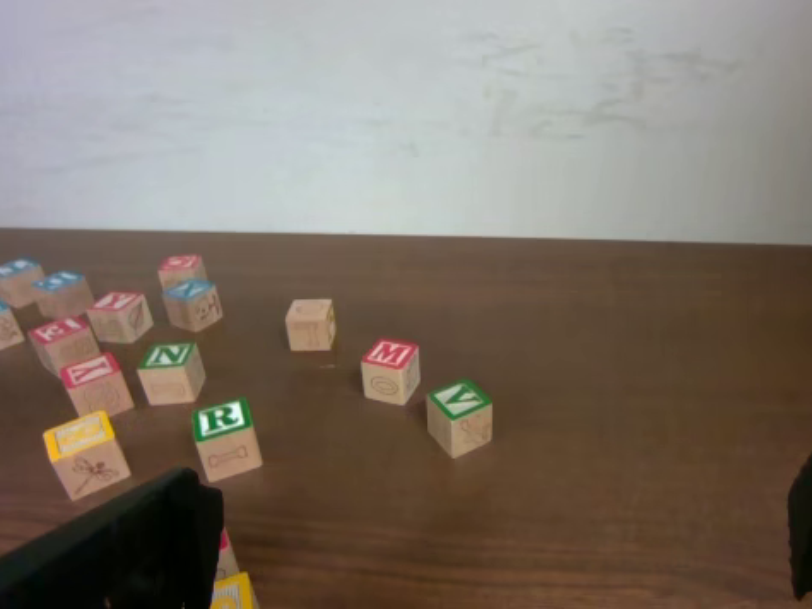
Which way, right or left, would the cube @ [226, 438] travel in the picture if someone kicked it straight away from the block @ [81, 443]?
(A) left
(B) right
B
If the robot grabbed at the view's centre and missed the block @ [81, 443], which way should the next attempt move, right or left?
(A) left
(B) right
A
